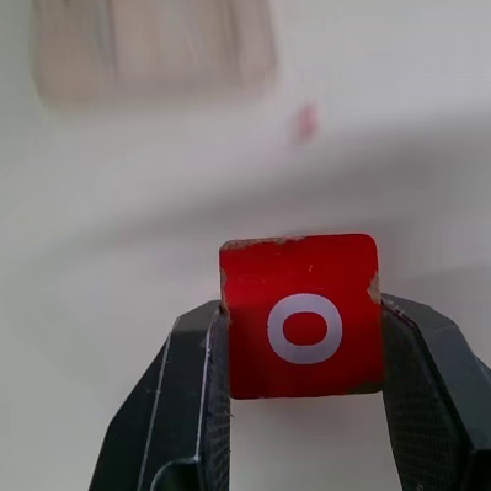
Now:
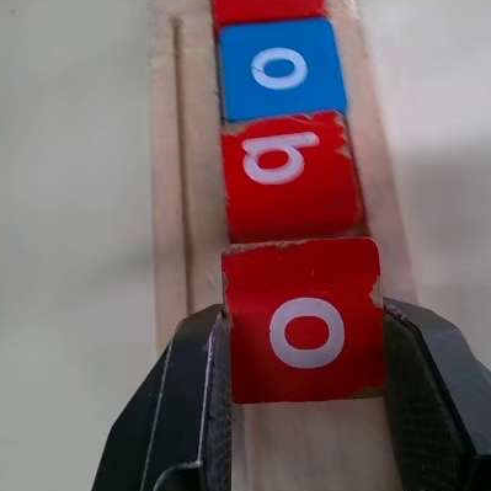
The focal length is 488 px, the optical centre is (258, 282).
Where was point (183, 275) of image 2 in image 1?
out of view
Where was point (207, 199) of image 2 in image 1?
out of view
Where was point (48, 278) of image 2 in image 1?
out of view
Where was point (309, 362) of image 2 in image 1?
moved
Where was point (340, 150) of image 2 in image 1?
out of view
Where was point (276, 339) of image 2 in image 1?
moved
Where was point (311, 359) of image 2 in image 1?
moved
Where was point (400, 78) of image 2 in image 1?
out of view
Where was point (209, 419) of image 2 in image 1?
on the gripper
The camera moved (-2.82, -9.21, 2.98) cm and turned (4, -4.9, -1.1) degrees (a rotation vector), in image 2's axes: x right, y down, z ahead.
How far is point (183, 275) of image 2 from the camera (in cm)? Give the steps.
Same point in image 1: out of view, so can't triangulate
Depth ≈ 12.0 cm
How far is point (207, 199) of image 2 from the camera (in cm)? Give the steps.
Same point in image 1: out of view, so can't triangulate
Depth ≈ 12.5 cm
